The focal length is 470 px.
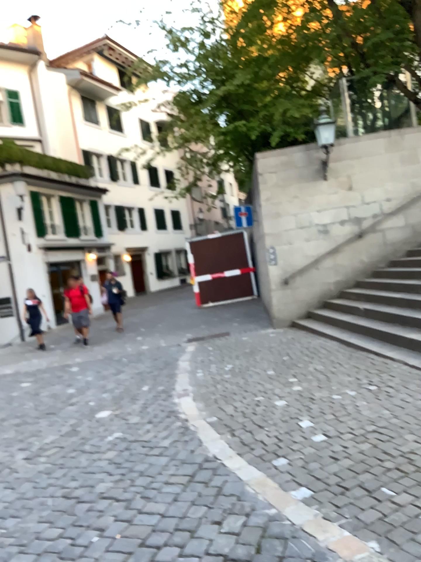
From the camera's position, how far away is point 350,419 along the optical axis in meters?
3.81

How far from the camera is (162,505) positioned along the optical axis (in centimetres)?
291

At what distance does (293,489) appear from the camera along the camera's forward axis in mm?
2859

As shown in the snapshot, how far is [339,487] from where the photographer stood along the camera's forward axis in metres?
2.79

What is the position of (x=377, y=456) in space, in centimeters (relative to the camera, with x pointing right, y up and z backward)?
(110, -119, -310)

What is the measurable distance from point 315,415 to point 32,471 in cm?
235

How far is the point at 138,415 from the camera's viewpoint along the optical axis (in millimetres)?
4898

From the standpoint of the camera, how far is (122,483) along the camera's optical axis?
3307 mm

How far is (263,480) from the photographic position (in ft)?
9.97

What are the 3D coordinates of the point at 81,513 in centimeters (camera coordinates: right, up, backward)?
(-80, -149, -296)

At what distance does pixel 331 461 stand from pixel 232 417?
1374 mm

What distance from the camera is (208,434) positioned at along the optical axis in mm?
4047

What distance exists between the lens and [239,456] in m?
3.48

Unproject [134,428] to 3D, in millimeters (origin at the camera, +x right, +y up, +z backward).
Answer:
(-723, -1460, -4508)
